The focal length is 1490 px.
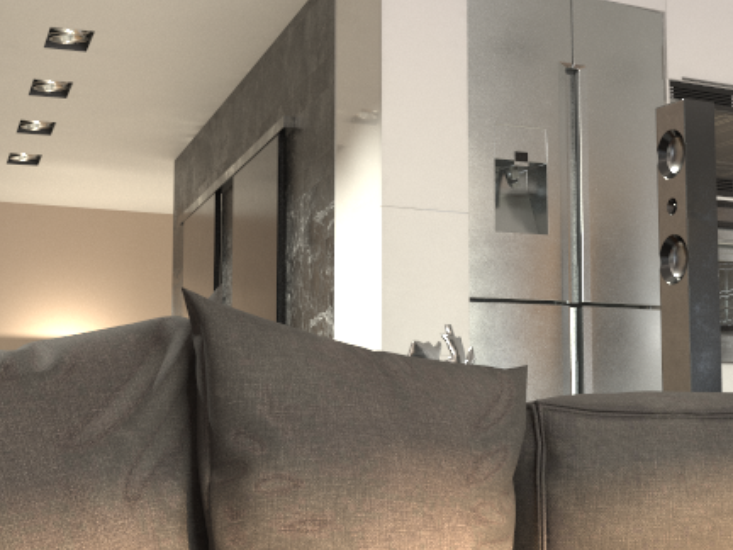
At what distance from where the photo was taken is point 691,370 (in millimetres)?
2704

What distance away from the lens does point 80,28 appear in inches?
273

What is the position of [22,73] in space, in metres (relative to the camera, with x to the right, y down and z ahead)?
(-1.61, -0.97, 7.76)

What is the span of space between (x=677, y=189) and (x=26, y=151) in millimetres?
7382

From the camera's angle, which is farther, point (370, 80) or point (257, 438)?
point (370, 80)

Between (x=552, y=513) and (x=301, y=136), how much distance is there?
4507mm

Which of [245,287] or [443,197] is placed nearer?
[443,197]

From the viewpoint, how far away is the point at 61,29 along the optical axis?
23.1ft

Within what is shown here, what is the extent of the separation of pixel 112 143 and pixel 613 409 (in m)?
7.57

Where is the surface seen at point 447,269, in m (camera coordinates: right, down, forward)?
(0.28, -0.02, 5.30)

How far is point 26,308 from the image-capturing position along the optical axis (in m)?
11.5

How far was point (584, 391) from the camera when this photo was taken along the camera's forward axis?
5474 millimetres

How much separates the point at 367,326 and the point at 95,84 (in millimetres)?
3110

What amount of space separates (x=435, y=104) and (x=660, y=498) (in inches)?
136

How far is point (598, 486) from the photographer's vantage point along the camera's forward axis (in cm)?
203

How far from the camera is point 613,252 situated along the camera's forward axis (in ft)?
18.3

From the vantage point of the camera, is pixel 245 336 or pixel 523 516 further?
pixel 523 516

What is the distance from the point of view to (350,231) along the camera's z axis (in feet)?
18.4

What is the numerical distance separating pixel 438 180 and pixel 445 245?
229 mm

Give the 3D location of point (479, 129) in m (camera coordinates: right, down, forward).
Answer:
(0.40, -0.52, 5.43)

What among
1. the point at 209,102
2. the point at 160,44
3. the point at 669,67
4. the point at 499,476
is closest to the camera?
the point at 499,476

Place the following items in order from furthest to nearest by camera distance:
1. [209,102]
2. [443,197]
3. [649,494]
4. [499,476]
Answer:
[209,102] > [443,197] > [649,494] > [499,476]

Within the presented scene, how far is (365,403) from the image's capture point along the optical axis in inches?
69.1
